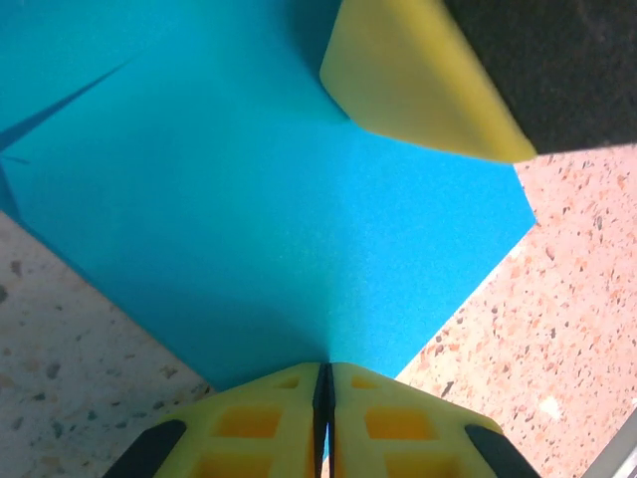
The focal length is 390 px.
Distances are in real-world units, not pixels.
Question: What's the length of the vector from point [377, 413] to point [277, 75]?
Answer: Approximately 6.6 centimeters.

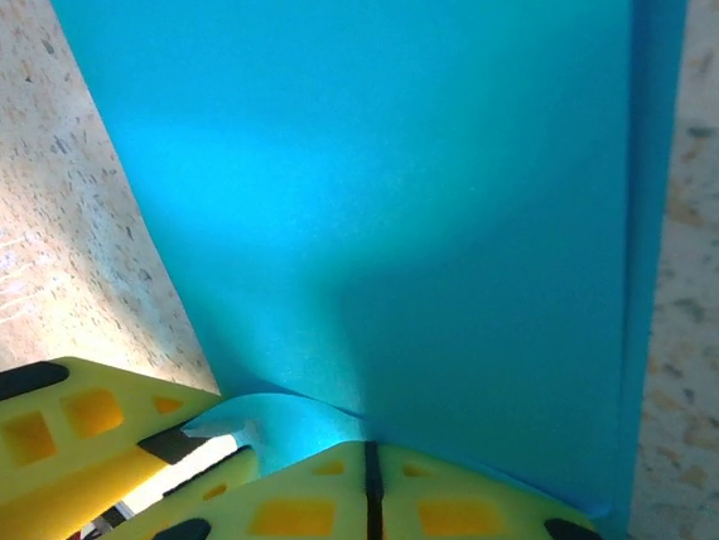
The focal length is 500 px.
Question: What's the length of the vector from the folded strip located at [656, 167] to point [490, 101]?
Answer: Approximately 1.6 centimeters.

